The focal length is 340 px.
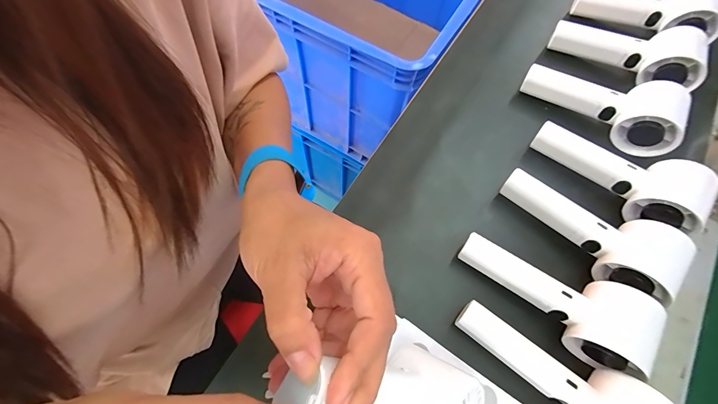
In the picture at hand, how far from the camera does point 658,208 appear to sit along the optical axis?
30.9 cm

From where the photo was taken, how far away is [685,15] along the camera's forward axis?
1.312ft

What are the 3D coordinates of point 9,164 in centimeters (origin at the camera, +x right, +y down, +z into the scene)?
(-15.0, -1.6, 14.6)

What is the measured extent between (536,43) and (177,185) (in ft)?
1.522

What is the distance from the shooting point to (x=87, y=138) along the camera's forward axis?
0.537 ft

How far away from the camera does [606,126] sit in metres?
0.379

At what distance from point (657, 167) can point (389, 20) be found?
2.909ft

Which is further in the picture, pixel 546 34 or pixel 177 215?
pixel 546 34

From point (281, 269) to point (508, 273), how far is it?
0.691ft

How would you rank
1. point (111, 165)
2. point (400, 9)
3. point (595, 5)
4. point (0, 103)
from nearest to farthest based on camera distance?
point (0, 103) → point (111, 165) → point (595, 5) → point (400, 9)

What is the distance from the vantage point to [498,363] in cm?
28.0

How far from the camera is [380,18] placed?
1.029 meters

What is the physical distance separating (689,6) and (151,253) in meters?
0.622

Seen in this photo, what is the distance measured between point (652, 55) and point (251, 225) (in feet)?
1.552

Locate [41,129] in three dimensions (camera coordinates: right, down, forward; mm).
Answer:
(-140, -32, 150)

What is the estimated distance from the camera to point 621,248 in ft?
0.944

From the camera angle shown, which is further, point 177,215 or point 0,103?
point 177,215

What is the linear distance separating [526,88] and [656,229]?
7.58 inches

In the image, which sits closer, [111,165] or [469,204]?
[111,165]

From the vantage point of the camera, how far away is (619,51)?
392 mm

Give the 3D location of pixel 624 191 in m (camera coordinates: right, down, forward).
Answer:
(0.256, -0.010, 0.329)

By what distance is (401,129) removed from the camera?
1.237 ft

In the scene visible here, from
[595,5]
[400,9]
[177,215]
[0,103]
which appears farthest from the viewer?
[400,9]
